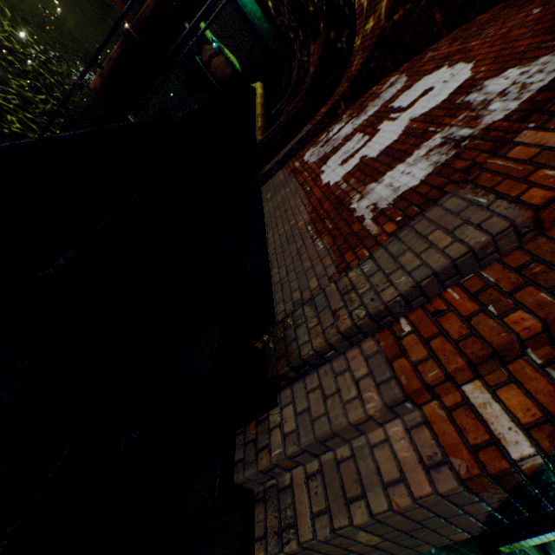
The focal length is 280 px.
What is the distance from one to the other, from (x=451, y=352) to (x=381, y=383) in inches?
12.6

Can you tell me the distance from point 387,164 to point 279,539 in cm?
299

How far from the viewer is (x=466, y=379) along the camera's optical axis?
1146 millimetres

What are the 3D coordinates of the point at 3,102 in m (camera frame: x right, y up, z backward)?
(-10.24, 6.54, -10.38)

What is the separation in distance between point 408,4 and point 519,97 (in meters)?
3.29

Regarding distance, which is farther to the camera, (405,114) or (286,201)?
(286,201)

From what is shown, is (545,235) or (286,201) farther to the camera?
(286,201)

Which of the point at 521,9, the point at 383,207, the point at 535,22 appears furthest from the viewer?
the point at 521,9

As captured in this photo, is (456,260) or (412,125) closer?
(456,260)

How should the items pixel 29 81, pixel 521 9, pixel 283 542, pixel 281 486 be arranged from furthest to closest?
1. pixel 29 81
2. pixel 521 9
3. pixel 281 486
4. pixel 283 542

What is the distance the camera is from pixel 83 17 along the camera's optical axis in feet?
55.7

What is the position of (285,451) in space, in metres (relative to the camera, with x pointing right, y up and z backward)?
(0.04, -0.86, -1.37)

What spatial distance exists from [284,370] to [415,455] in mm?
753

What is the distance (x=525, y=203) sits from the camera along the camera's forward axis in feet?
4.00

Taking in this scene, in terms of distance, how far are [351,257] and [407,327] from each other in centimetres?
93

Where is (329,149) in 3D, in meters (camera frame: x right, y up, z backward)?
(0.83, 2.03, -4.39)

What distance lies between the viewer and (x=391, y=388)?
1.22 metres

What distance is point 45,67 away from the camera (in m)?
14.1

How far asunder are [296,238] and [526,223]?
83.0 inches

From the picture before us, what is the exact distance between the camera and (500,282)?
1.19m

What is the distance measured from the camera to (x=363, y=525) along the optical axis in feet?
3.77

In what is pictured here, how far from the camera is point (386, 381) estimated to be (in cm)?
125

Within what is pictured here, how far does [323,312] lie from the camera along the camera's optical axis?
170 cm
